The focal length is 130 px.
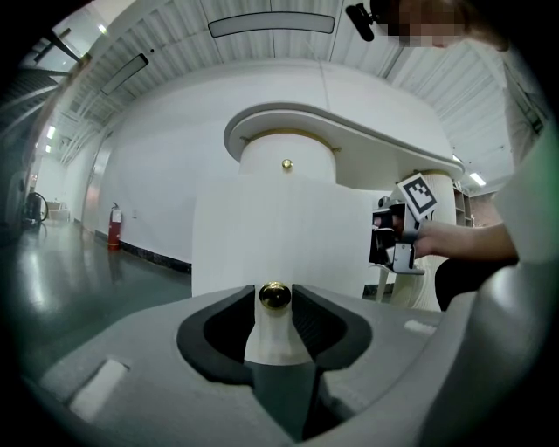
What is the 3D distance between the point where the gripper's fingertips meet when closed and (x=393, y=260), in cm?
18.2

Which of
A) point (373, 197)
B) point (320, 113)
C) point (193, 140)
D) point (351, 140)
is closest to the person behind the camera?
point (320, 113)

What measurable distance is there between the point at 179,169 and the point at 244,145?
0.874 metres

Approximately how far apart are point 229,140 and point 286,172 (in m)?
0.289

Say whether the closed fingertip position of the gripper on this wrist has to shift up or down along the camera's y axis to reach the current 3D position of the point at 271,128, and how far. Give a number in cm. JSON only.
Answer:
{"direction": "up", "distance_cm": 34.8}

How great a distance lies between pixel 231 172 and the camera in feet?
2.951

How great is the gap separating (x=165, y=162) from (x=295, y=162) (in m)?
1.305

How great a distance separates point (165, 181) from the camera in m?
0.927

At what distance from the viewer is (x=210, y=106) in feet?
3.192

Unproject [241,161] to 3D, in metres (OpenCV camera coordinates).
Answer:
(-0.126, -0.210, 0.426)

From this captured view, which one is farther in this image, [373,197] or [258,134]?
[373,197]

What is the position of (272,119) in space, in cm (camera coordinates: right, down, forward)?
(-1.7, -29.7, 32.3)

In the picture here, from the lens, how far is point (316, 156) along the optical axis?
1.170 feet

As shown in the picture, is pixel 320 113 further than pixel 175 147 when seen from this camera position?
No

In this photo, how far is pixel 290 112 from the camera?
29.5 cm

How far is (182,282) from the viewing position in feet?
2.370

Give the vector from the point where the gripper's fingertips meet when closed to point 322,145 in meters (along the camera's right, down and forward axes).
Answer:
(0.134, -0.298, 0.262)

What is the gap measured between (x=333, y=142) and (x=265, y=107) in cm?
24.6

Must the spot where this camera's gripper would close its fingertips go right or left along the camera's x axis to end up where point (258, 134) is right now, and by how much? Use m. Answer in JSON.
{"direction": "left", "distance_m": 0.074}

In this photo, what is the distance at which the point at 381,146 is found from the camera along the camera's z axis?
346 millimetres

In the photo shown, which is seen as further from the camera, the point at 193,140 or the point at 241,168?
the point at 193,140

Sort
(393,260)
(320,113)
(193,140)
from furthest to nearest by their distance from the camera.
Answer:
(193,140), (320,113), (393,260)

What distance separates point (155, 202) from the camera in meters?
0.918

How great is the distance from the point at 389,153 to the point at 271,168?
44.0 cm

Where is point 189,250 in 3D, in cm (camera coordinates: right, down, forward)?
(-67.0, 21.1, 87.6)

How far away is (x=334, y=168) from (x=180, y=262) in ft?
3.856

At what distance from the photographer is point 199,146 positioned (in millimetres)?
934
